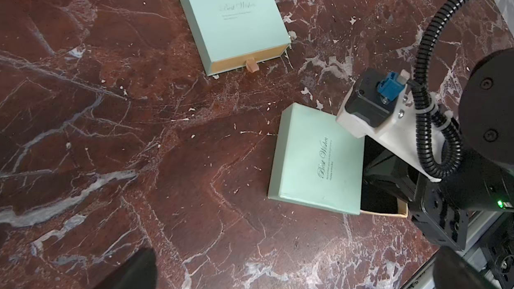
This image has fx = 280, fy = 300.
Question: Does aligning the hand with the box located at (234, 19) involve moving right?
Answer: nope

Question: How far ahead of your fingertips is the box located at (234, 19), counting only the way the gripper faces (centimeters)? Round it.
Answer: roughly 23 cm

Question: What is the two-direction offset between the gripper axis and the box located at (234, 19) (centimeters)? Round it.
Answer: left 6 cm and up 3 cm

